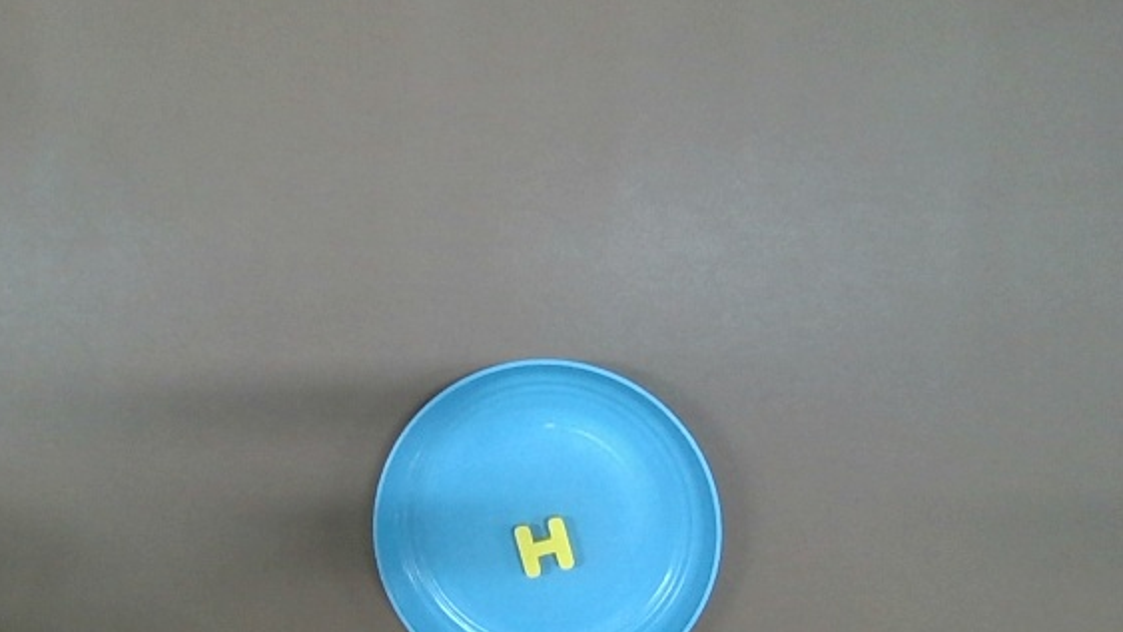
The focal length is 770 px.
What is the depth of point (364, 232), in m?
0.456
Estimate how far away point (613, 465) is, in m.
0.449
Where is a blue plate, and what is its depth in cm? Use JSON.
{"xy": [549, 505], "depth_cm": 45.3}
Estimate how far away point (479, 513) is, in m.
0.456
